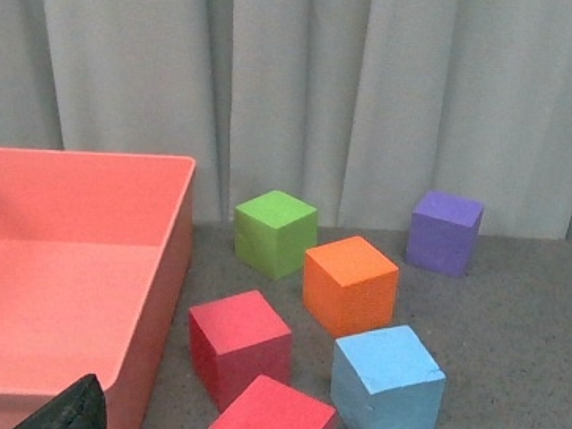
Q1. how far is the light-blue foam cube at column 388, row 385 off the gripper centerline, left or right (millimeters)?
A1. 47 millimeters to the right

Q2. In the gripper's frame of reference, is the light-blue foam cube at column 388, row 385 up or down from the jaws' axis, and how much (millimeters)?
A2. 204 millimeters down

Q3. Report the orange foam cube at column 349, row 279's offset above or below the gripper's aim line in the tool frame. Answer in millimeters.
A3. 194 millimeters down

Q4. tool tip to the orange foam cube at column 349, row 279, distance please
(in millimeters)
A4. 430 millimeters

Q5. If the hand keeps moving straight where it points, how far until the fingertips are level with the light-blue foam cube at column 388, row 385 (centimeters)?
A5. 25.5 centimeters

